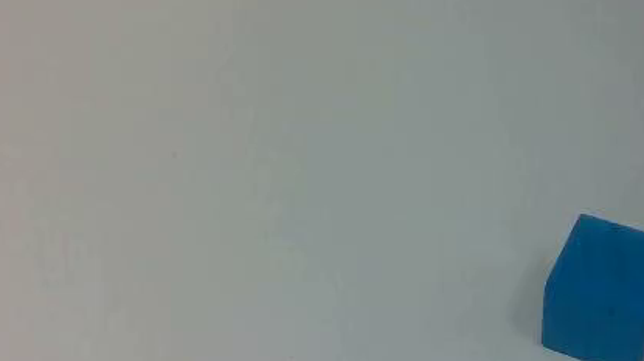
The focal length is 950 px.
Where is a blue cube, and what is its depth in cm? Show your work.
Location: (612, 271)
Edges: (583, 360), (627, 228)
Size in pixels = sqrt((627 - 583)^2 + (360 - 228)^2) = 139 px
Physical size: about 6.7 cm
Depth = focal length * physical size / size in pixels = 950 * 6.7 / 139 = 45.8 cm
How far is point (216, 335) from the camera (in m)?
0.484
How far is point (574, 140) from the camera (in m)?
0.564
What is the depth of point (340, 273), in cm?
50.6
